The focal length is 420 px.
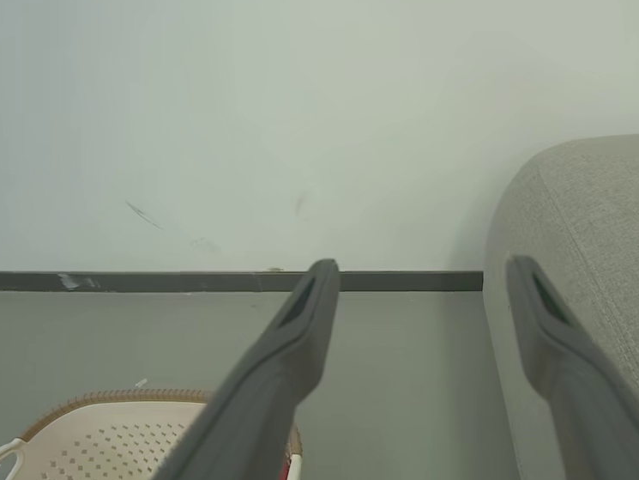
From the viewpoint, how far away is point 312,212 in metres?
0.669

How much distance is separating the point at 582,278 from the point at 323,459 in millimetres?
398

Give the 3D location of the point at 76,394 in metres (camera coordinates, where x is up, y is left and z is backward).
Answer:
(-0.227, 0.350, -0.680)

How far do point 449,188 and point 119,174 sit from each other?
0.490 metres

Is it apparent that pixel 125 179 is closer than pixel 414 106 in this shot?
No

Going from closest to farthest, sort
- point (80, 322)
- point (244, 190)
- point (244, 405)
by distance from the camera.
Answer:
1. point (244, 405)
2. point (244, 190)
3. point (80, 322)

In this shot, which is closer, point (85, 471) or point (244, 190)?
point (85, 471)

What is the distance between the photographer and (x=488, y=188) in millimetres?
579

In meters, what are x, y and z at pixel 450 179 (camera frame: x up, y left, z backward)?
(0.087, -0.188, -0.584)

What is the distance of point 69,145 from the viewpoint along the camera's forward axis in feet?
2.221

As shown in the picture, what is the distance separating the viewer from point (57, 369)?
0.725 metres

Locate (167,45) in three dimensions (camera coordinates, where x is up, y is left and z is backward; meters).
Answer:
(0.234, 0.178, -0.555)

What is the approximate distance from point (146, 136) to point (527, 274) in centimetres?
64.0

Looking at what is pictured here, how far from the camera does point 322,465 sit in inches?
20.70

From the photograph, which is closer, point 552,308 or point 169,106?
point 552,308

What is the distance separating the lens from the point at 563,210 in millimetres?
338

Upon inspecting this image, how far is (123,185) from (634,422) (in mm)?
742

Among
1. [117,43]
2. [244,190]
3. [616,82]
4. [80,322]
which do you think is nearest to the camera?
[616,82]

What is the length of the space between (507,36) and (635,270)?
1.061 feet

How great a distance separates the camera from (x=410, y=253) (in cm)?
68.4

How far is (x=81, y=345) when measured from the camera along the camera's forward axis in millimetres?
758

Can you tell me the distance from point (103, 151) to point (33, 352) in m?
0.355

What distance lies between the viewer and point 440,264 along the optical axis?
0.684 m
